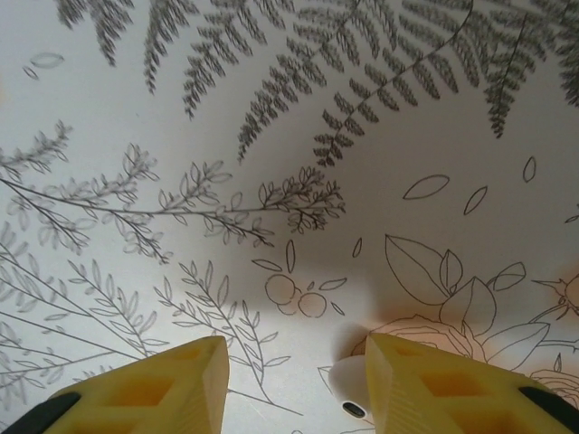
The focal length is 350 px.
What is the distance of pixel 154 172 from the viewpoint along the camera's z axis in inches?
3.98

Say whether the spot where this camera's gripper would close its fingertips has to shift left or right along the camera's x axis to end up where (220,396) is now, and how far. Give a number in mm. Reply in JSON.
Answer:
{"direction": "left", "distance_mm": 19}

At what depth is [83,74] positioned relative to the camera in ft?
0.319

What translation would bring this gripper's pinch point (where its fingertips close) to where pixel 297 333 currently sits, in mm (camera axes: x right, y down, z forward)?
(0, 0, 14)

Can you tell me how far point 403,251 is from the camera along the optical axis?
9.9 cm

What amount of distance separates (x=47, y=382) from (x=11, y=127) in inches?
3.34

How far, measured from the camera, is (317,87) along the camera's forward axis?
92 millimetres

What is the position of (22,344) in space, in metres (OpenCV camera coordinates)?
(-0.091, 0.043, 0.117)

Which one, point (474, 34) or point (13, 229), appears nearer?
point (474, 34)

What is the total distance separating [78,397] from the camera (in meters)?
0.062

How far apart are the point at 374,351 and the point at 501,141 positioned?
0.206 feet

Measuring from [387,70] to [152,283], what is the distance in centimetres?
9.1

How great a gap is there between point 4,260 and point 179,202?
0.063m

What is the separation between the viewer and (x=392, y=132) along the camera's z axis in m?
0.093

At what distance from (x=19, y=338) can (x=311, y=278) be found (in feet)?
0.330

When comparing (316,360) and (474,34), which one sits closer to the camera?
(474,34)

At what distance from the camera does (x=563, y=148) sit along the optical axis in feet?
0.294

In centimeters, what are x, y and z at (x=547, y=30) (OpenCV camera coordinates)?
(6.2, -4.5, 8.5)

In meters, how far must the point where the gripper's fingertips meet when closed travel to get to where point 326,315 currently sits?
0.016

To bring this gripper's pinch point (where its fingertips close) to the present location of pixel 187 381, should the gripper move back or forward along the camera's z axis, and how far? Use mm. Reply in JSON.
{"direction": "back", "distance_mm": 26}

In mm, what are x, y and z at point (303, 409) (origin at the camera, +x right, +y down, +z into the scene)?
(4, 62, 112)

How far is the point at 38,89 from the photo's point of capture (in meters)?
0.099

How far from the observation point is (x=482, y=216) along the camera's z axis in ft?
0.312

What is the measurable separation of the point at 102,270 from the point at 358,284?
3.09 inches
